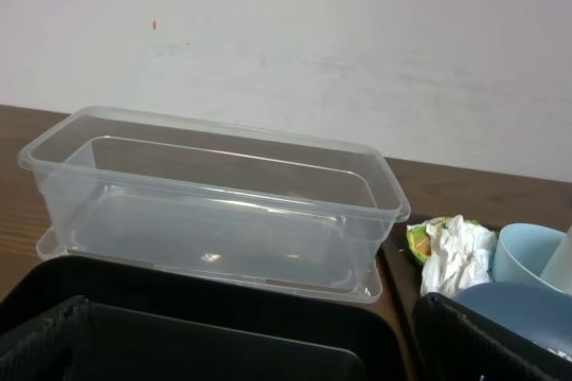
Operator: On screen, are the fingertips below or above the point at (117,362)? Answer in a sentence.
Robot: The fingertips appear above the point at (117,362) in the picture.
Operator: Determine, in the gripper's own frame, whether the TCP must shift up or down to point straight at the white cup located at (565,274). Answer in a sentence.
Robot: To aim directly at the white cup located at (565,274), the end effector must shift, in its own frame, down.
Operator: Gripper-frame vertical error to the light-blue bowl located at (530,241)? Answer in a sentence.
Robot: The up/down move of the end effector in its own frame that lines it up with the light-blue bowl located at (530,241) is 0.145 m down.
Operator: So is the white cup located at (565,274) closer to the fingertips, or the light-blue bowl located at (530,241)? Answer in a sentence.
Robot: In the comparison of the white cup located at (565,274) and the light-blue bowl located at (530,241), the gripper's nearest is the white cup.
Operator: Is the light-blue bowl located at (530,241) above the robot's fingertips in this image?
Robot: Yes.
